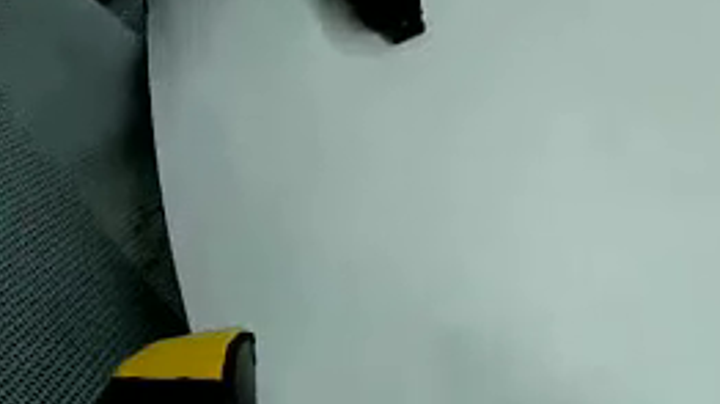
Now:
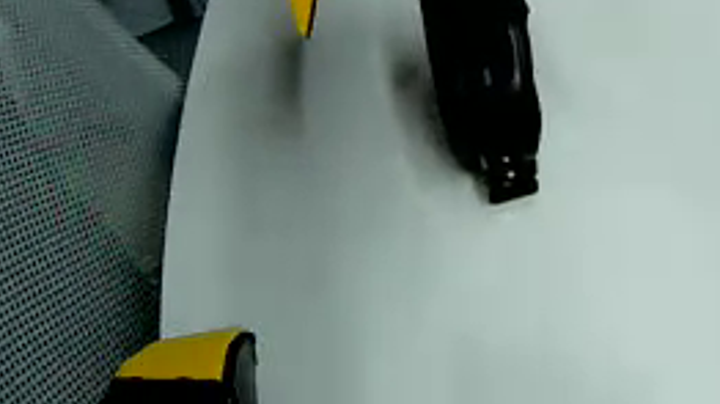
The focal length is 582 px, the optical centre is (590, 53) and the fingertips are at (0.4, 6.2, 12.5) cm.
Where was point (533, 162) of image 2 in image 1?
[419, 12]
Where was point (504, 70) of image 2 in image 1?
out of view
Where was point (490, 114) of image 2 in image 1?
out of view
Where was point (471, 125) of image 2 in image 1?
out of view
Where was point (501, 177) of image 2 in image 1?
[398, 27]
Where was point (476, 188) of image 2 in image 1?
[382, 39]
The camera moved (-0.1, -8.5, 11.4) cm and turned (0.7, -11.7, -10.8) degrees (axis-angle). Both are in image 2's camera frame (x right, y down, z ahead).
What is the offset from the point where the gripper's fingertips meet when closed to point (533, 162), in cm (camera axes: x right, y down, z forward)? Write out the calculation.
Match in image 1: (419, 12)
Lens distortion: small
Corrected for the turn = (419, 12) rotated by (-0.7, 11.7, 10.8) degrees = (551, 1)
Shift in y = 1 - 162 = -161 px
Pixels from centre = 1 - 53 = -52 px
Depth = (focal length · move down - pixels from centre · move ahead) / shift = (582 · (-8.5) - (-52) · 11.4) / (-161) = (-4947 - (-592.8)) / (-161) = -4354.2 / (-161) = 27.0 cm
Right of the camera = (x - centre x) · depth / focal length = (533 - 590) · 27.0 / 582 = -2.6 cm
Down from the camera = (y - centre y) · depth / focal length = (162 - 53) · 27.0 / 582 = 5.1 cm
From the fingertips = (right, down, depth) - fingertips = (-2.6, 5.1, 27.0) - (0.4, 6.2, 12.5) = (-3.0, -1.1, 14.5) cm
Between the fingers? no
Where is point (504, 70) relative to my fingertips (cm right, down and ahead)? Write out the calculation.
Match in image 1: out of view, so can't triangulate
Estimated depth ≈ 25.2 cm
Right of the camera = (x - centre x) · depth / focal length = (504 - 590) · 25.2 / 582 = -3.7 cm
Down from the camera = (y - centre y) · depth / focal length = (70 - 53) · 25.2 / 582 = 0.7 cm
From the fingertips = (right, down, depth) - fingertips = (-3.7, 0.7, 25.2) - (0.4, 6.2, 12.5) = (-4.1, -5.5, 12.7) cm
Between the fingers? no
